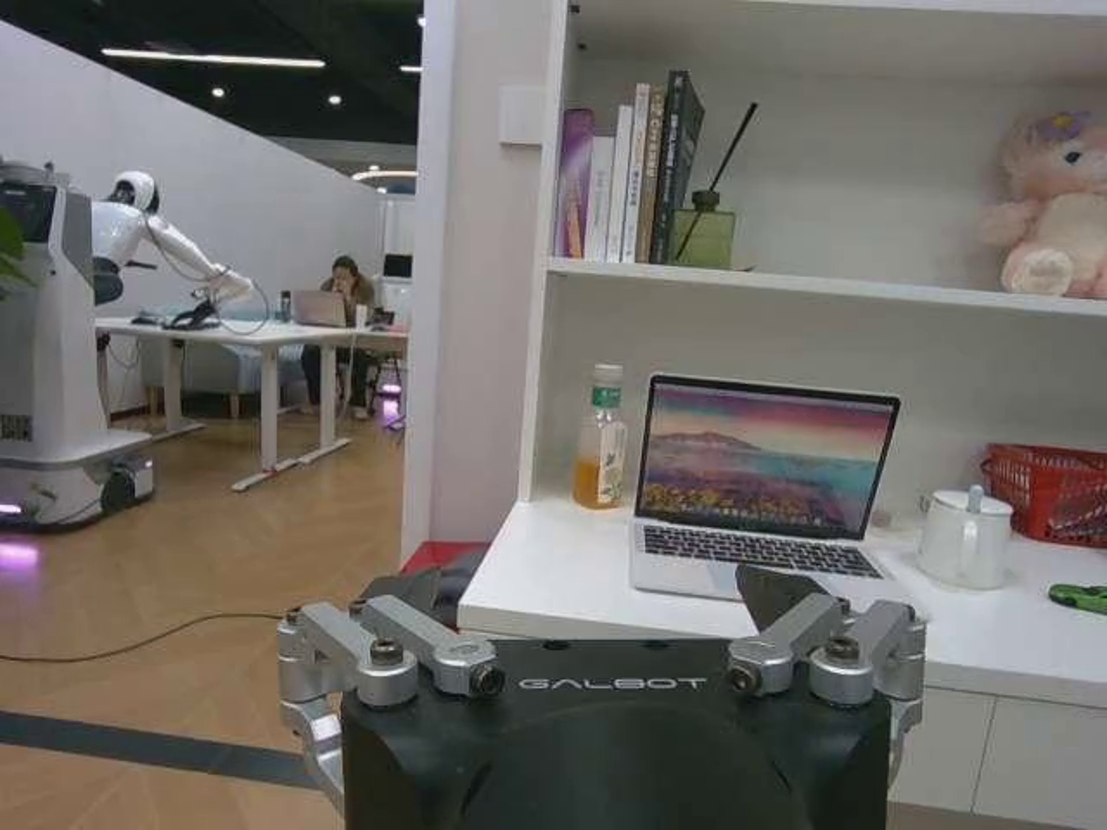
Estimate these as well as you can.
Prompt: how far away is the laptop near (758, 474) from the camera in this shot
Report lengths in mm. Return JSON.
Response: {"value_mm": 863}

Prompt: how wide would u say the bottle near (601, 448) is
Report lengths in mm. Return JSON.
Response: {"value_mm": 63}

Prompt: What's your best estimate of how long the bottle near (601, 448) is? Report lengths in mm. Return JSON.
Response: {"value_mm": 202}

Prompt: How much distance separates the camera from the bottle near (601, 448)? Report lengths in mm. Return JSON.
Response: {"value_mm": 952}

